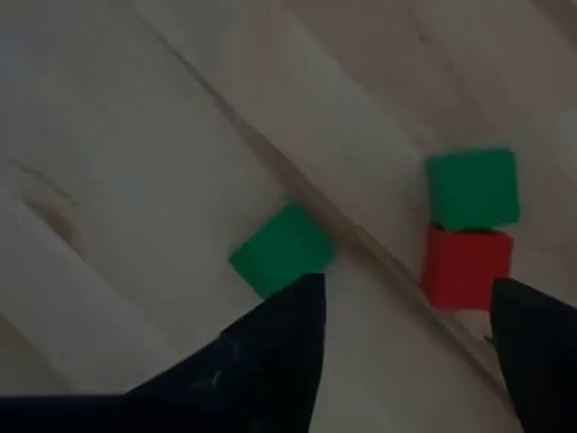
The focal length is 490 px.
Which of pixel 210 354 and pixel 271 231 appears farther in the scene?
pixel 271 231

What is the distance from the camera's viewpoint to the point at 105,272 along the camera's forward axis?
0.762 ft

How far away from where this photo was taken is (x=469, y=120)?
0.208 metres

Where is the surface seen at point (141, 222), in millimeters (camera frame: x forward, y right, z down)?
(228, -63, 3)

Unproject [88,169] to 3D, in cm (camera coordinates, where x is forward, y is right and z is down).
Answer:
(22.8, -8.4, -2.0)

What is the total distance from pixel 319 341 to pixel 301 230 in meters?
0.112

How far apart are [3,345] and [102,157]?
95 millimetres

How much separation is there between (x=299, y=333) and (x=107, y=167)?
17.0cm

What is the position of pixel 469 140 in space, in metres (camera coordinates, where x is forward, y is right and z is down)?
(0.209, 0.080, -0.033)

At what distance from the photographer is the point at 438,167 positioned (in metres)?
0.184

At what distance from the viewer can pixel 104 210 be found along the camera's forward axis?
22.9cm

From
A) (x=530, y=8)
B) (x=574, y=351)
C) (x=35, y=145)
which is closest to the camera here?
(x=574, y=351)

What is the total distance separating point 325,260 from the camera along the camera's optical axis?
0.208 m

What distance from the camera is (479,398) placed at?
220 millimetres

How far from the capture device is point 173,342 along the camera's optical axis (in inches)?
9.15

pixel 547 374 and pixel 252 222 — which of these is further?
pixel 252 222

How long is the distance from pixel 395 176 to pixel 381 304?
0.058 meters

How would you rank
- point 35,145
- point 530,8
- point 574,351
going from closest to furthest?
point 574,351 → point 530,8 → point 35,145

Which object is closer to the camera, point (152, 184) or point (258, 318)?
point (258, 318)

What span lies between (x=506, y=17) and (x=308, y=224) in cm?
12.4

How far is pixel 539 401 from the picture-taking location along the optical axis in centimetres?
7.8

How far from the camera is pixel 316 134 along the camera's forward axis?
0.216 meters

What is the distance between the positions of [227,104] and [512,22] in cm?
12.9
